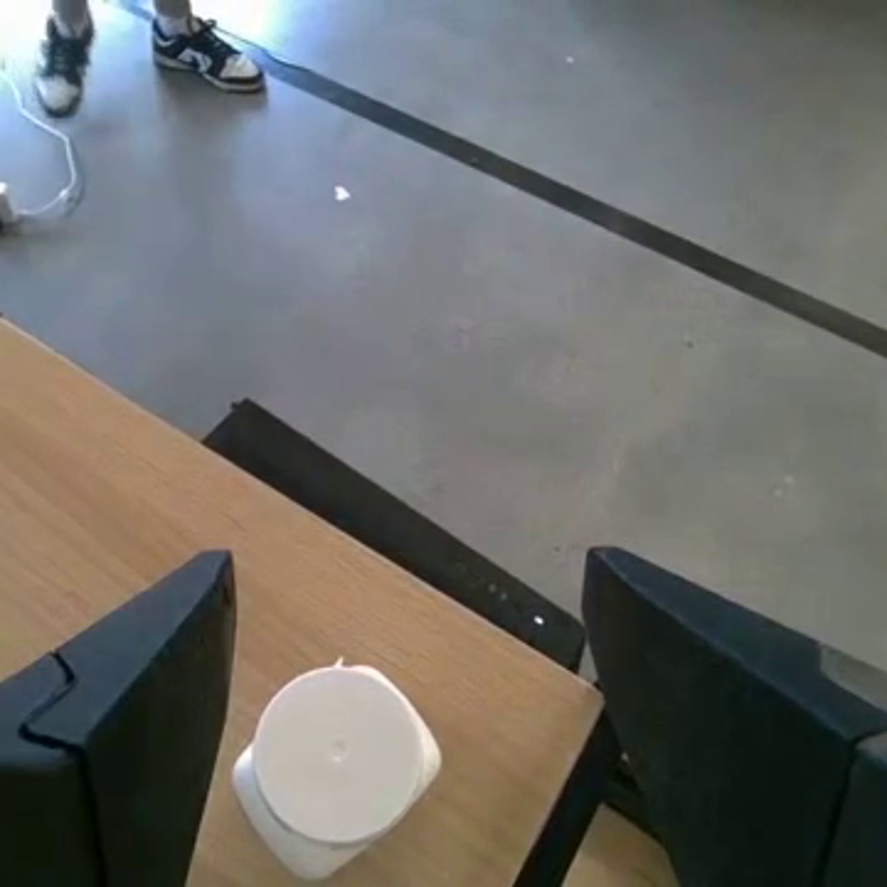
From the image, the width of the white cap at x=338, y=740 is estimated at 3.9 centimetres.
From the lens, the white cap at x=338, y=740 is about 18.3 centimetres away.
